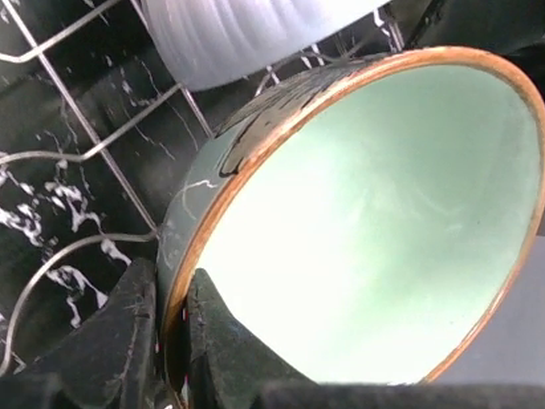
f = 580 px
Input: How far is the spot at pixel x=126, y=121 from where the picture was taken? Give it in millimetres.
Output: 246 millimetres
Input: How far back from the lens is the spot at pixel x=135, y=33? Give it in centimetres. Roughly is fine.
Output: 25 centimetres
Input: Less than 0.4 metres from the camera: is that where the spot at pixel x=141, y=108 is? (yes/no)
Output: yes
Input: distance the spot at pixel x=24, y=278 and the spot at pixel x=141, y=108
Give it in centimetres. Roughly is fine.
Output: 9 centimetres
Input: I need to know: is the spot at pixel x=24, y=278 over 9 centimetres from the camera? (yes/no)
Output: yes
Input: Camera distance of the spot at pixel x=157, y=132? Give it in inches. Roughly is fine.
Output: 10 inches
